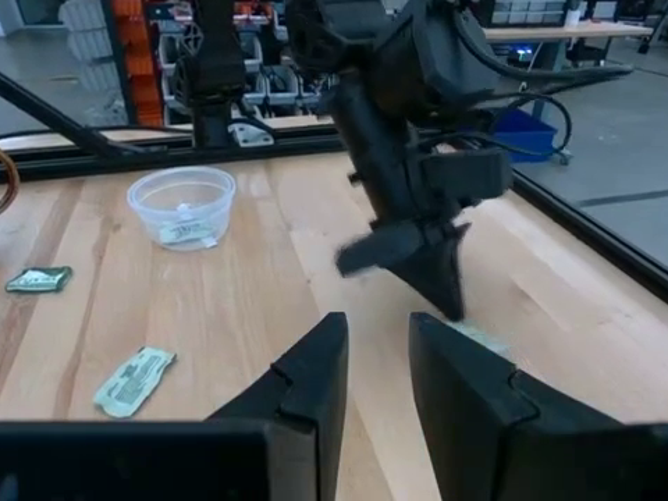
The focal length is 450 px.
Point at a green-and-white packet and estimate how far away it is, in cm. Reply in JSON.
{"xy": [121, 395], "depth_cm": 30.2}
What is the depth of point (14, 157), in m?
0.589
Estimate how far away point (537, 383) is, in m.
0.069
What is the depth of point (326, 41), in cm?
31.3
